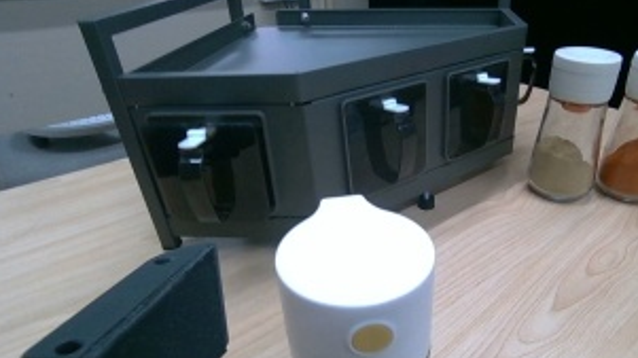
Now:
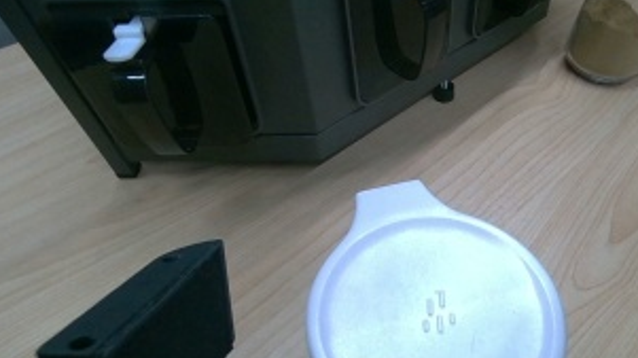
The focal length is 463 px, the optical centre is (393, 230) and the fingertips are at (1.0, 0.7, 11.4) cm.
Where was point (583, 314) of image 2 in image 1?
out of view
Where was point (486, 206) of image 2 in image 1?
[451, 281]
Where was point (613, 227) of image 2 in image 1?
[556, 300]
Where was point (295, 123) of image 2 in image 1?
[302, 208]
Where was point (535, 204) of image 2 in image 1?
[491, 281]
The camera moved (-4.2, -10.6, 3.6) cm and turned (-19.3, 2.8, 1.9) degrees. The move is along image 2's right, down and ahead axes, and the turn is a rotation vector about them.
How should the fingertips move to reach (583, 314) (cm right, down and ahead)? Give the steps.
Match in image 1: out of view, so can't triangulate
Depth by eye ≈ 28.6 cm
Right of the camera = (x - centre x) · depth / focal length = (583 - 393) · 28.6 / 463 = 11.7 cm
Down from the camera = (y - centre y) · depth / focal length = (314 - 230) · 28.6 / 463 = 5.2 cm
From the fingertips = (right, down, depth) - fingertips = (11.7, 5.2, 28.6) - (1.0, 0.7, 11.4) = (10.7, 4.5, 17.2) cm
Would the fingertips close on that exact spot? no
